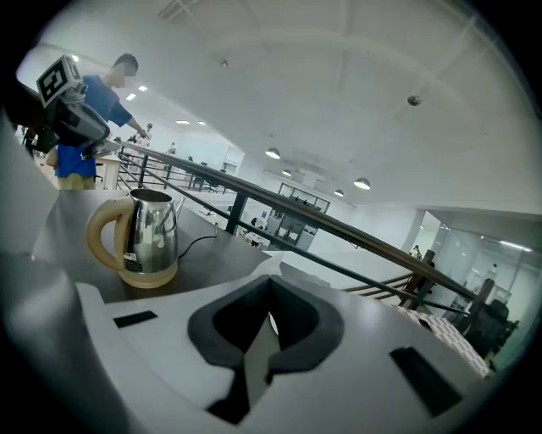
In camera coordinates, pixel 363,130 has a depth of 2.66m.
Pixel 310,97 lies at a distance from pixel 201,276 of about 3.89m.
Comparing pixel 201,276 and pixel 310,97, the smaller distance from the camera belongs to pixel 201,276.
